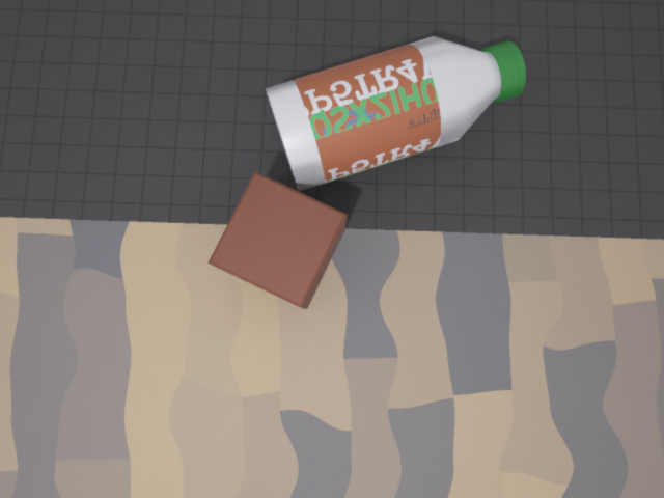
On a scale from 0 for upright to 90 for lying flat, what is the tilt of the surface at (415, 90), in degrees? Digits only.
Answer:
77
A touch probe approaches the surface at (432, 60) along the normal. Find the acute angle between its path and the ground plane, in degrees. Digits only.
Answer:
78
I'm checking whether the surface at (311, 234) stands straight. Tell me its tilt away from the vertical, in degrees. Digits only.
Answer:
90
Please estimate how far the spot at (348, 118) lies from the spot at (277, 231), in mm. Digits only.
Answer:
65
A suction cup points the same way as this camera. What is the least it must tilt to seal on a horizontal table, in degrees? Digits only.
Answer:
8
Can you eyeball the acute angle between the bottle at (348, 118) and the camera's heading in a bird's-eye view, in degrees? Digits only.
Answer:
72
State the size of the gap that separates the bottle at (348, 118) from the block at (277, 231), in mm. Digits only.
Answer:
5
